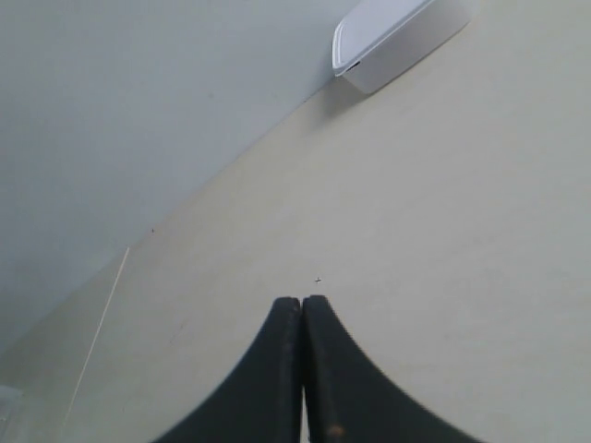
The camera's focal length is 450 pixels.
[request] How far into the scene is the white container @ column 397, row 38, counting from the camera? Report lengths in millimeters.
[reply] ~559 millimeters
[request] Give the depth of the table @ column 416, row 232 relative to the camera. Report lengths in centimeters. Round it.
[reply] ~44 centimeters
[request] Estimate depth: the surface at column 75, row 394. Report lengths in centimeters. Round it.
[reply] ~88 centimeters
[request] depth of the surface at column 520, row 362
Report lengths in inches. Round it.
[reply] ~12 inches
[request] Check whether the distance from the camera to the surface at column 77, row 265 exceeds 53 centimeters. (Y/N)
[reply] Y
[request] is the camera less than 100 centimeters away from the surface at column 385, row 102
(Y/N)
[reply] Y
